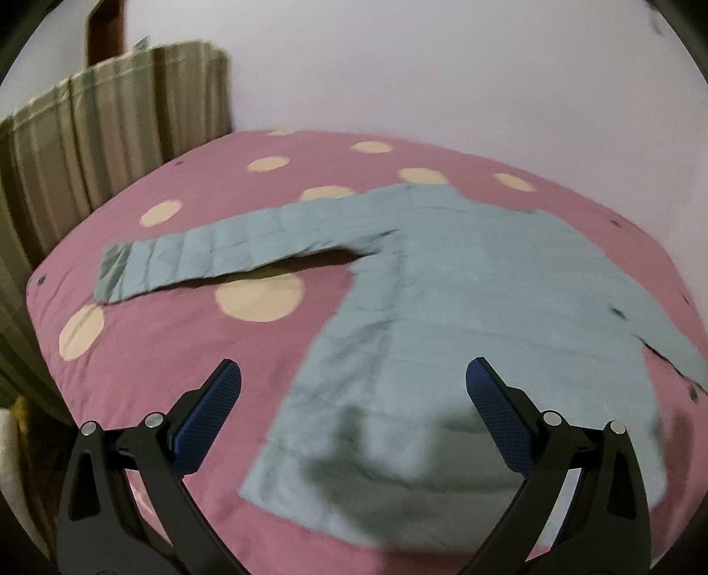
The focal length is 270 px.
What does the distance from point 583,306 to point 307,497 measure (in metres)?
0.428

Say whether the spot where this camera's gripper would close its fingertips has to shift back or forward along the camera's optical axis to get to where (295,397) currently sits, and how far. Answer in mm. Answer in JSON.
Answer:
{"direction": "forward", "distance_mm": 79}

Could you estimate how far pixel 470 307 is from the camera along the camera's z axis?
0.290 metres

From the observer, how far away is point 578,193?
63.4 cm

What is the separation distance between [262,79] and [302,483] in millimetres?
1204

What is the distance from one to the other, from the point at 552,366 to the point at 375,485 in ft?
0.727

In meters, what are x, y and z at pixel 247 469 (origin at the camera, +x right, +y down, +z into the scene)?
(-0.088, 0.149, 0.174)

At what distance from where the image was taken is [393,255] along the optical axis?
1.147 feet

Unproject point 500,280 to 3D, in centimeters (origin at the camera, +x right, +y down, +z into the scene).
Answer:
(19.6, -1.0, 32.7)

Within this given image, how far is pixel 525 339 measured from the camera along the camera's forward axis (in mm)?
258

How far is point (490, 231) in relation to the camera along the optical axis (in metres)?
0.413

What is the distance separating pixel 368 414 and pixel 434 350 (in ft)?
0.296

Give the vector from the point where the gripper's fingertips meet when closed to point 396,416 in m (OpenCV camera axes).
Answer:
(0.035, 0.071, 0.074)

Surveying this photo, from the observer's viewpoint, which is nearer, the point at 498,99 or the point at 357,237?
the point at 357,237

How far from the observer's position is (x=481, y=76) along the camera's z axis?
0.555m

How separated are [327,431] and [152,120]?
108.2cm

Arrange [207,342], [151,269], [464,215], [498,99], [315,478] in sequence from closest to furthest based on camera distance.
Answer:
[315,478] → [207,342] → [151,269] → [464,215] → [498,99]

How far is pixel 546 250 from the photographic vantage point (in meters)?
0.391

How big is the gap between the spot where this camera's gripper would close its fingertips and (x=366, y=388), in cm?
10.6

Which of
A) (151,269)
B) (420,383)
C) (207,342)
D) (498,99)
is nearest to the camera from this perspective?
(420,383)

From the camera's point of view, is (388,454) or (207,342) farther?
(207,342)

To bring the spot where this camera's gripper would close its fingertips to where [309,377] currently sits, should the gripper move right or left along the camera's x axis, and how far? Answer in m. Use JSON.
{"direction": "left", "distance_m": 0.038}

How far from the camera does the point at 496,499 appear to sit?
14.2 cm

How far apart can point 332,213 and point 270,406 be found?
0.310m

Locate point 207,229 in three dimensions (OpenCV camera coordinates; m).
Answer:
(-0.251, -0.100, 0.407)

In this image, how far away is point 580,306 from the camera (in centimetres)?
30.1

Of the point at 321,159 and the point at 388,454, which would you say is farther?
the point at 321,159
